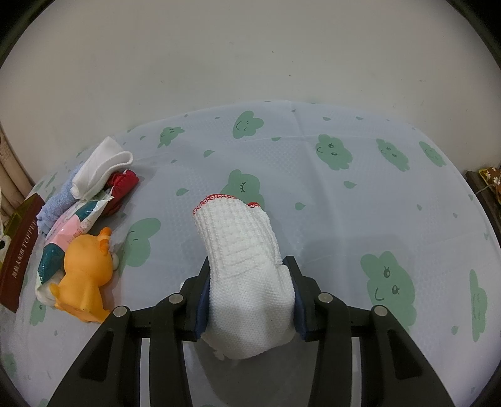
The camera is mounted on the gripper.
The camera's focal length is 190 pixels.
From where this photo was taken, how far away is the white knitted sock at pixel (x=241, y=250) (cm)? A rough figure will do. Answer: The distance from the camera to the white knitted sock at pixel (x=241, y=250) is 9 cm.
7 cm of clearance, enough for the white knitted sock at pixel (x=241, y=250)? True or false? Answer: true
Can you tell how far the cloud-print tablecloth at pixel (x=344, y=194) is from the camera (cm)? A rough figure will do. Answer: The estimated depth of the cloud-print tablecloth at pixel (x=344, y=194) from the camera is 14 cm.
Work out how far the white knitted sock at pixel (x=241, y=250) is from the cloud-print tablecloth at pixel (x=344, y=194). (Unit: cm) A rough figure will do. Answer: Taking depth into account, the white knitted sock at pixel (x=241, y=250) and the cloud-print tablecloth at pixel (x=344, y=194) are 10 cm apart.
